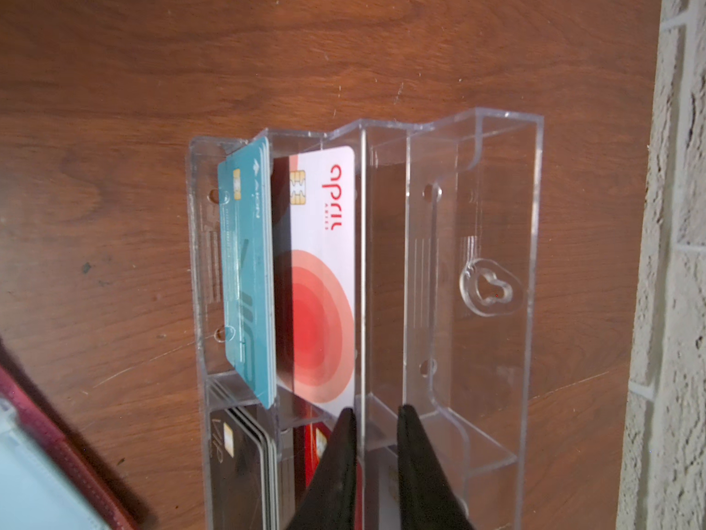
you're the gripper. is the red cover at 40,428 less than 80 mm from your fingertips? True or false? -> False
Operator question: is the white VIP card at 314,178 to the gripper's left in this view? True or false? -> True
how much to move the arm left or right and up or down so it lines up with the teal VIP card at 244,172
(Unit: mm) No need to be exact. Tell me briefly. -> It needs 46 mm left and 60 mm up.
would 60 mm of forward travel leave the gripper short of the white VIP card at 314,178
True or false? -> False
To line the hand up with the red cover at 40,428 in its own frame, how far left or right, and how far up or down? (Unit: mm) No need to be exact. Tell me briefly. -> Go 135 mm left and 30 mm down.
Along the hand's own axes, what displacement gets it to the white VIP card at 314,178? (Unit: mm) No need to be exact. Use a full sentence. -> The gripper should go 19 mm left, 61 mm up and 40 mm forward.
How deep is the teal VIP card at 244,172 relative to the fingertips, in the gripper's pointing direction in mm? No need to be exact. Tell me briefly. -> The teal VIP card at 244,172 is 49 mm ahead.
